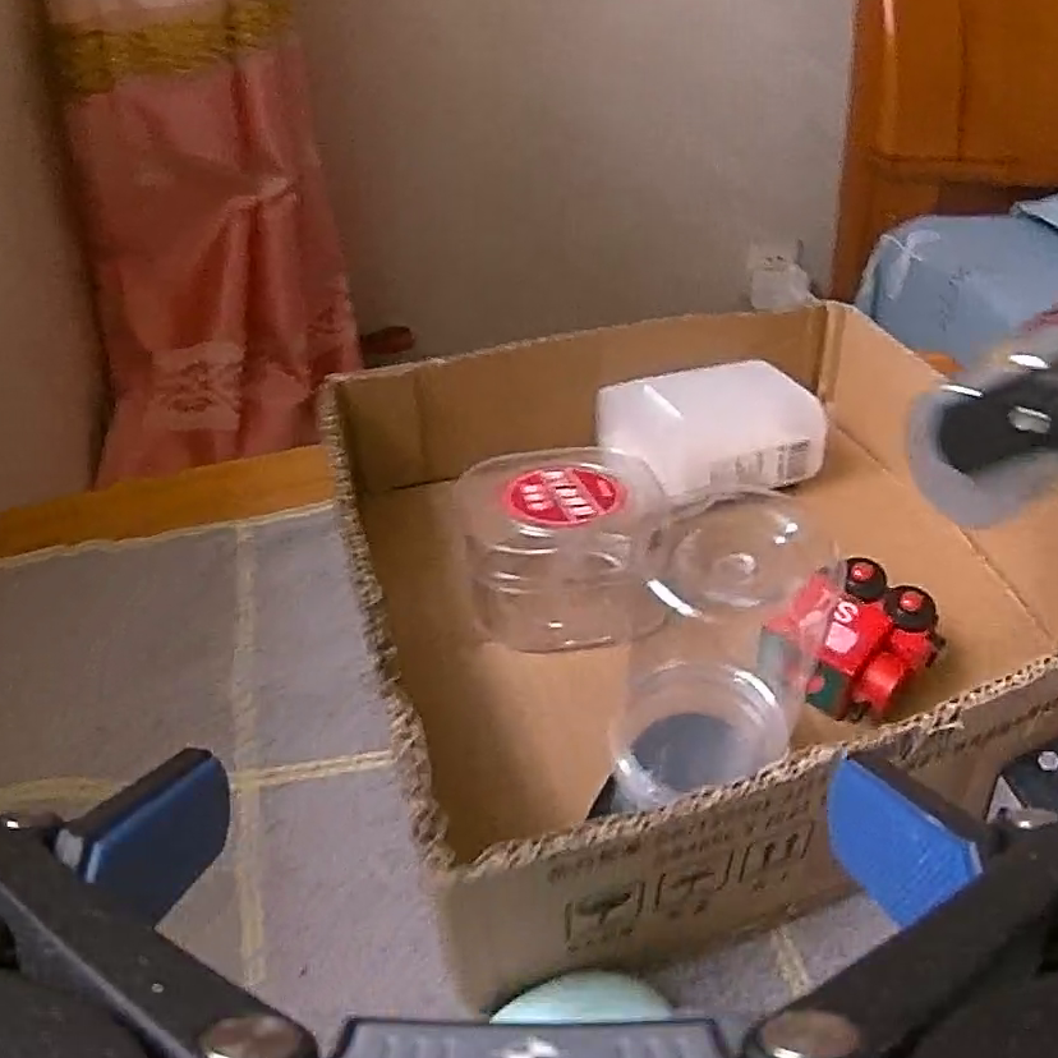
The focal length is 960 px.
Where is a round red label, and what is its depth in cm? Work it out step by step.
Position in the image: (557, 498)
Opposite edges: (504, 502), (624, 491)
Apparent span = sqrt((624 - 504)**2 + (502 - 491)**2) = 121 px
True span ~ 4.3 cm
Distance from the camera = focal length * true span / apparent span = 960 * 4.3 / 121 = 34.1 cm
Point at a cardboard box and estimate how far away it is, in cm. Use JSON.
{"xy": [523, 786], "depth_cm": 28.5}
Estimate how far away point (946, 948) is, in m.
0.069
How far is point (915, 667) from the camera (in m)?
0.290
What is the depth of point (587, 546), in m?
0.317
